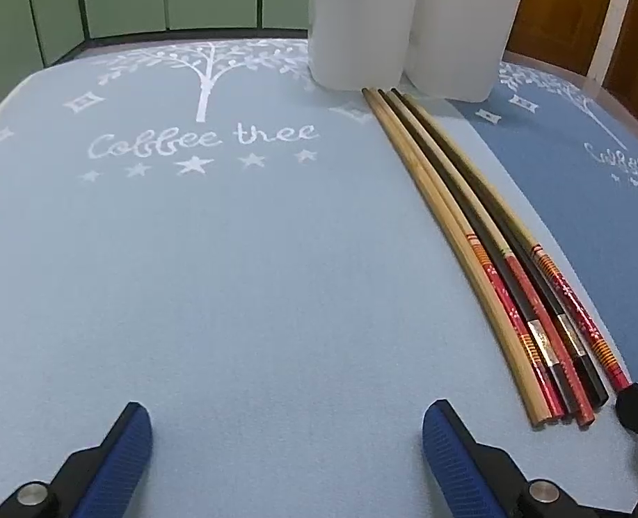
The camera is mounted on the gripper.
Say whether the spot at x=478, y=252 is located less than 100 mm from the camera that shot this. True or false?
False.

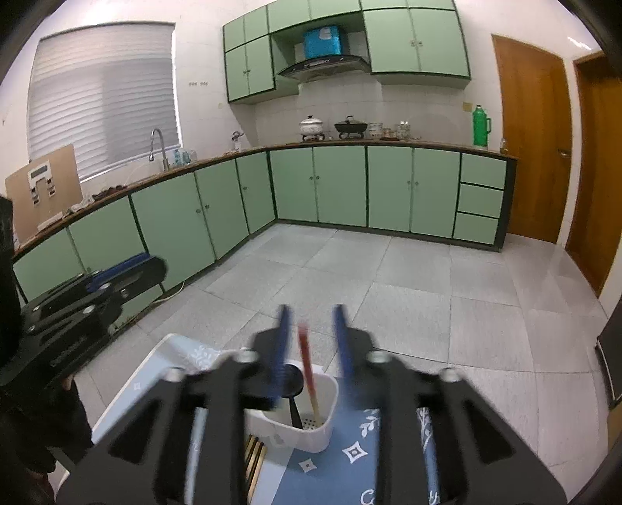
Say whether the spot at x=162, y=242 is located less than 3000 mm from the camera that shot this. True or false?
True.

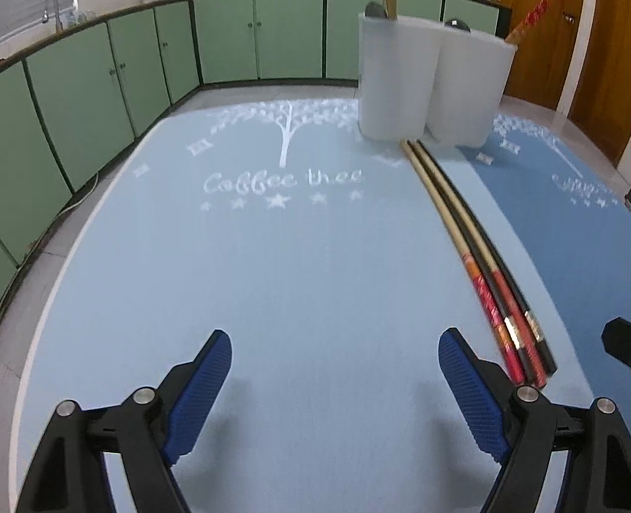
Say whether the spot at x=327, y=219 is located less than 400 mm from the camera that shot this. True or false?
True.

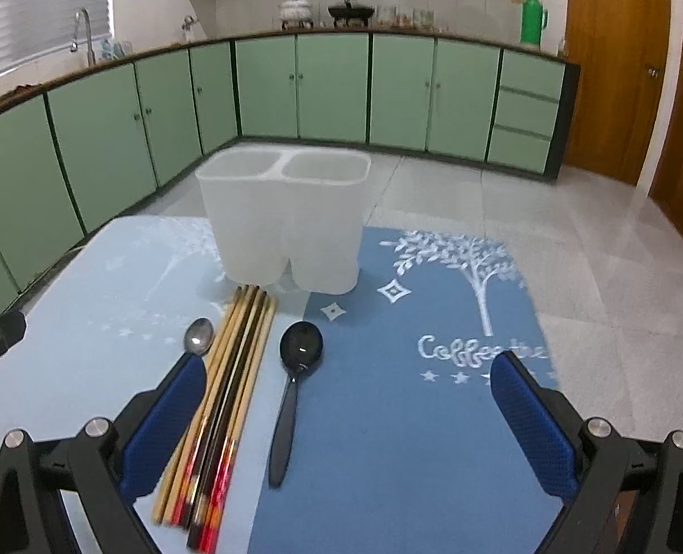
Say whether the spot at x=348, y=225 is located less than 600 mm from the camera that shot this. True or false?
True.

